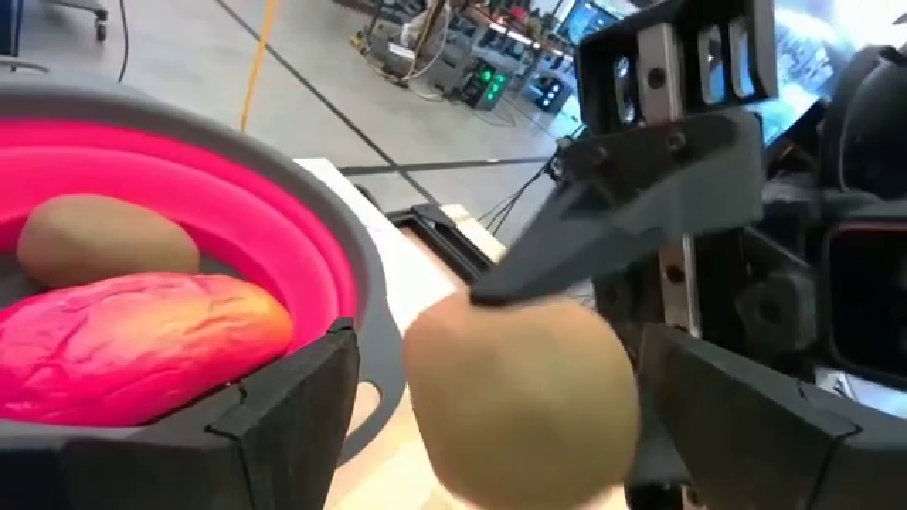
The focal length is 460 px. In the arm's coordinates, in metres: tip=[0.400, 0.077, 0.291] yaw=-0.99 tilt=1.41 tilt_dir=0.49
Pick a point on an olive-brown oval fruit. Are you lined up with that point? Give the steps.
Olive-brown oval fruit: pixel (517, 404)
Going straight down, the gripper lands at: (499, 339)
Offset right in the image ≈ -0.003 m
Offset up in the image ≈ -0.027 m
Image right, in the arm's axes = (cos(yaw), sin(yaw)) = (cos(-0.99), sin(-0.99)) = (0.549, -0.836)
Image up, in the arm's axes = (-sin(yaw), cos(yaw)) = (0.836, 0.549)
Move = offset right · image right + offset up · image up = -0.003 · (0.549, -0.836) + (-0.027) · (0.836, 0.549) = (-0.024, -0.012) m
Target = tip + move = (0.400, 0.077) + (-0.024, -0.012) = (0.376, 0.065) m
Length of the move = √((-0.024)² + (-0.012)²) = 0.027 m
Lined up (within 0.02 m)? 0.027 ≥ 0.02, so no
